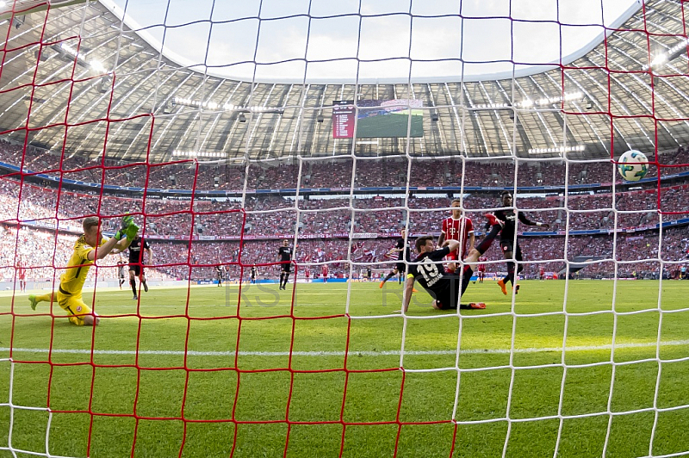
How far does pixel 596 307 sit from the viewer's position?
23.2 ft

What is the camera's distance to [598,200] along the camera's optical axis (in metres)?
30.2

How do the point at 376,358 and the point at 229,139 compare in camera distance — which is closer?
the point at 376,358

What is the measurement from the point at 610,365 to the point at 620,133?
26407 millimetres

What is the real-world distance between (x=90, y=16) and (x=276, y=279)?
15.9m

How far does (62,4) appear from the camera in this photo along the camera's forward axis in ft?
11.2

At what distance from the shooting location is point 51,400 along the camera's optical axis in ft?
8.75

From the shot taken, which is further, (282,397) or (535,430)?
(282,397)

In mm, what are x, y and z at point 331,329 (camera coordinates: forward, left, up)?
(4992, 138, -1037)

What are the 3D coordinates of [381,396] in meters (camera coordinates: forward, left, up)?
(2.66, -0.21, -0.92)

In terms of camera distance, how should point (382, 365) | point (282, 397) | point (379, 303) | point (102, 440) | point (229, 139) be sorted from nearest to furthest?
point (102, 440) < point (282, 397) < point (382, 365) < point (379, 303) < point (229, 139)

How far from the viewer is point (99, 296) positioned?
11992 millimetres

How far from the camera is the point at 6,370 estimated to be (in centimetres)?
346

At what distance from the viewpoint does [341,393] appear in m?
2.72

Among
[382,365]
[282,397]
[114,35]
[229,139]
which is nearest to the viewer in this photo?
[282,397]

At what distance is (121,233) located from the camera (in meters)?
4.41

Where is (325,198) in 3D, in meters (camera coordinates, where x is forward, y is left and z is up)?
(32.94, 1.32, 2.09)

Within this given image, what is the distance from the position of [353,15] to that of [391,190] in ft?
97.9

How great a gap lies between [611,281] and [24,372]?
20552 millimetres

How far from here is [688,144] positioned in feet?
86.1

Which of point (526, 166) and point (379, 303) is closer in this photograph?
point (379, 303)

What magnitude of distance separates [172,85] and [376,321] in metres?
22.3

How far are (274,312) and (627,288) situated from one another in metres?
10.2
